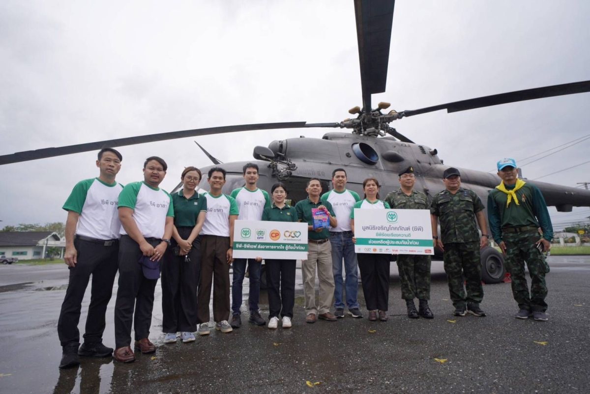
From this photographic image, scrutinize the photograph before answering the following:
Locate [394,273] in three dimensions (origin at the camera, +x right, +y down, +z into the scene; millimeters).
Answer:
(3570, 2755, 10758)

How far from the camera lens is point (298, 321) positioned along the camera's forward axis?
157 inches

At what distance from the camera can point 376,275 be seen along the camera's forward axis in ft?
13.4

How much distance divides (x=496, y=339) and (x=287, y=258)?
2364mm

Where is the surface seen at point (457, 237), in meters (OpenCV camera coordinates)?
(2.24, 0.56, 4.11)

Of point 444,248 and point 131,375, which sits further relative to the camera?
point 444,248

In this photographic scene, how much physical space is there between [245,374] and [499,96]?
6.00m

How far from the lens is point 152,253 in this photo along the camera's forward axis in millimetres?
3000

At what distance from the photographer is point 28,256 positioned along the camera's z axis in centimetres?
5003

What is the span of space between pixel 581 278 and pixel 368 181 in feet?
22.7

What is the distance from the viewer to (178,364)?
259 centimetres

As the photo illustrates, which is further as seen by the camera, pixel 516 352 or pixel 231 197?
pixel 231 197

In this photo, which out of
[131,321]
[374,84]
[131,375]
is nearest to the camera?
[131,375]

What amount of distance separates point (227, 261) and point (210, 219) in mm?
570

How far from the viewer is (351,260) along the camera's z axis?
4.20m

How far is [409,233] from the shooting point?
409 centimetres

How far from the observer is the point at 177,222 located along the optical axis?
347 cm

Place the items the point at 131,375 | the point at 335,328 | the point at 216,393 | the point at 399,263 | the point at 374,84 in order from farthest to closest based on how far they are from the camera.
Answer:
the point at 374,84
the point at 399,263
the point at 335,328
the point at 131,375
the point at 216,393

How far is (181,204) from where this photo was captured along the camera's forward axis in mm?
3531

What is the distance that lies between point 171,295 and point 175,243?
57 cm

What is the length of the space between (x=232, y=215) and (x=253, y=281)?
3.01ft

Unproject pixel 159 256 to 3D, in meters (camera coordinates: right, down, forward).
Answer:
(-1.39, 0.61, 3.06)

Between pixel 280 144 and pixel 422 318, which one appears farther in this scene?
pixel 280 144
